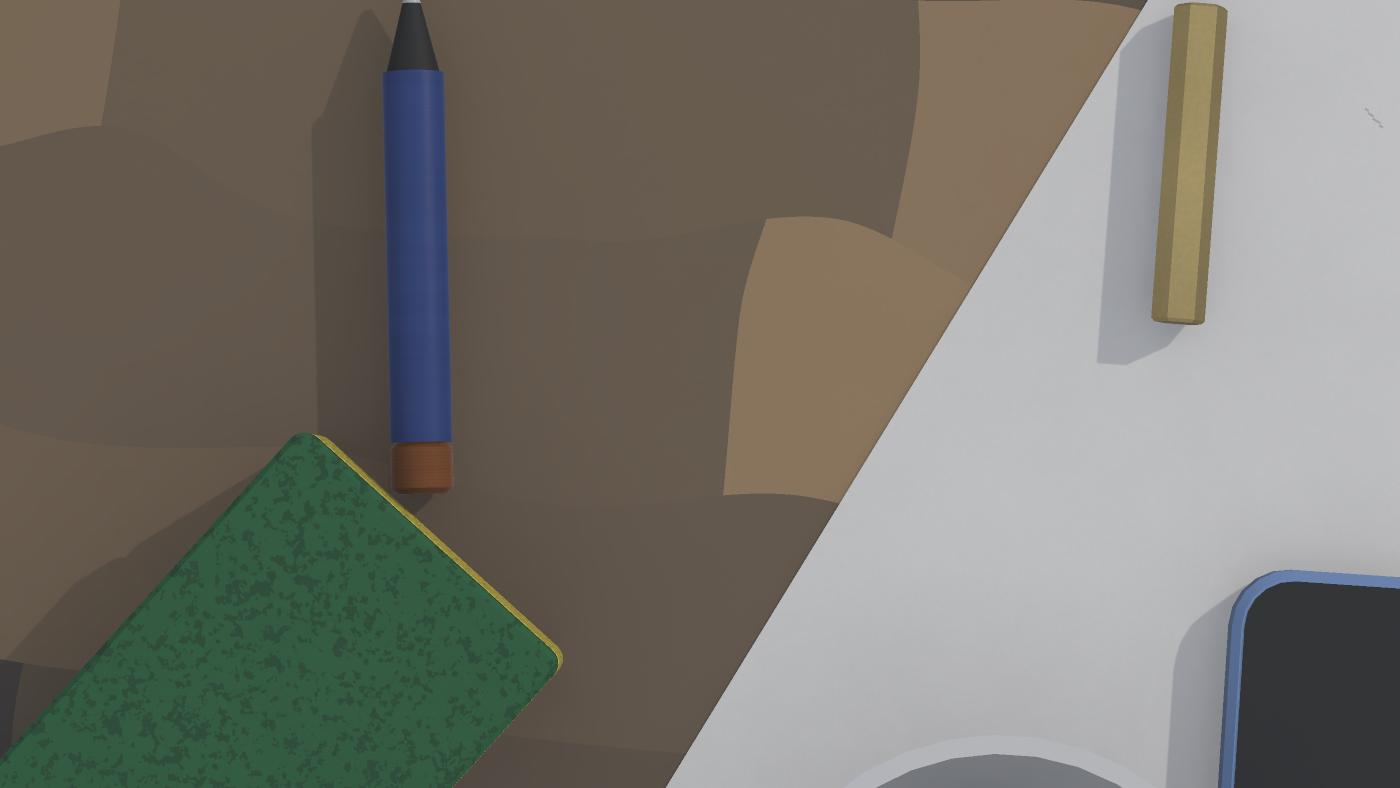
point column 456, row 611 depth (from camera) (millimeters):
661
point column 405, row 564 observed depth (millimeters):
662
camera range to point column 1262, row 683 (millimeters):
679
the marker at column 417, row 261 distance from viewpoint (millimeters):
680
point column 146, row 729 camera depth (millimeters):
661
